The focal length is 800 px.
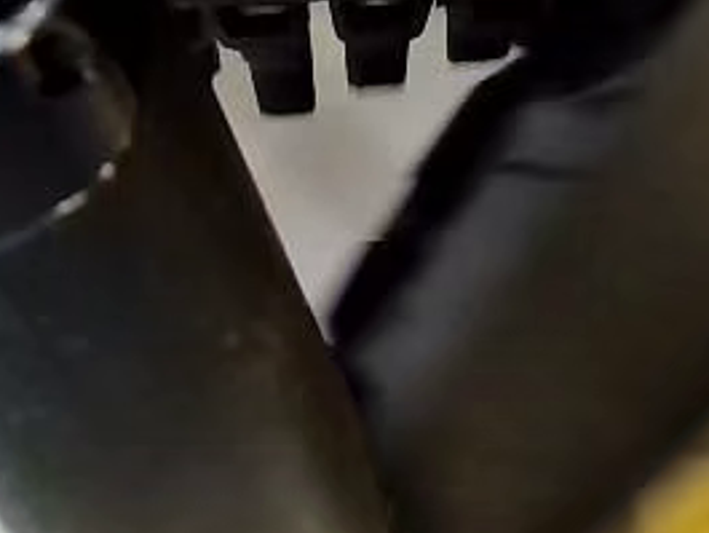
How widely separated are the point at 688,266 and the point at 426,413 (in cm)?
3.5

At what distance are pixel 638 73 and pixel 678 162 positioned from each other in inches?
0.45

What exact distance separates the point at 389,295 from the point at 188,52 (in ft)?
0.144

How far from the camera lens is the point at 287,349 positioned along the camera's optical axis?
6.2 centimetres

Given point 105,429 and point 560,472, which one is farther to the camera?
point 560,472

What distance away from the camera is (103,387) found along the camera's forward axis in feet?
0.182

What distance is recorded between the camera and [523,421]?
0.100 metres

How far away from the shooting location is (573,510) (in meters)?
0.108

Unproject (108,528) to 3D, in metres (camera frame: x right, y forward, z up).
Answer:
(-0.019, 0.061, -0.020)

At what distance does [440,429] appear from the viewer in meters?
0.097

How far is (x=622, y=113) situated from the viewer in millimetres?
87

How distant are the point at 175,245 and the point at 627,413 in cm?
7.2

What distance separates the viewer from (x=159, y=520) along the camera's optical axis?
61mm

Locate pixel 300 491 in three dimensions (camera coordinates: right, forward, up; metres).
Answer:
(-0.004, 0.066, -0.018)

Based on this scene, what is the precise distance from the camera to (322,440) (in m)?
0.067

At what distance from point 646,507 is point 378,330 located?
5.7 cm

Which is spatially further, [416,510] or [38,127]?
[416,510]

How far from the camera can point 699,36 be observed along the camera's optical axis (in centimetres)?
8.7

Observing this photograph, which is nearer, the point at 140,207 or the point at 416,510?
the point at 140,207

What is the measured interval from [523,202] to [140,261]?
0.049 meters

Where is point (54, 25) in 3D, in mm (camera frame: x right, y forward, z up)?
(-18, 47, 14)
